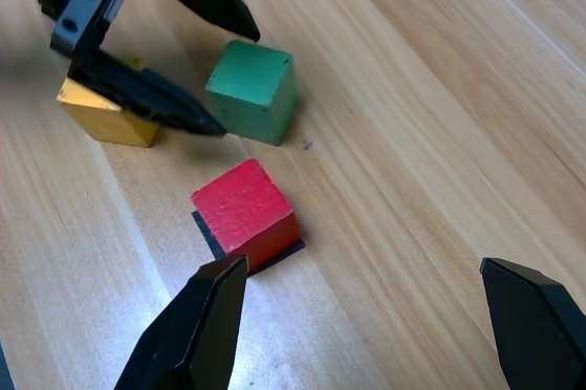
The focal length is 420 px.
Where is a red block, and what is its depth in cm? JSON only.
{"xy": [247, 214], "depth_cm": 20.9}
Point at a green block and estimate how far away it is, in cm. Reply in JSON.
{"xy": [253, 95], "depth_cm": 23.6}
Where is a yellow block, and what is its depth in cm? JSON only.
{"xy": [103, 120], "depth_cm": 24.4}
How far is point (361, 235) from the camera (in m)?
0.24
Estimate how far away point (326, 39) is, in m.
0.30
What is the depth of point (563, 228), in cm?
24.2
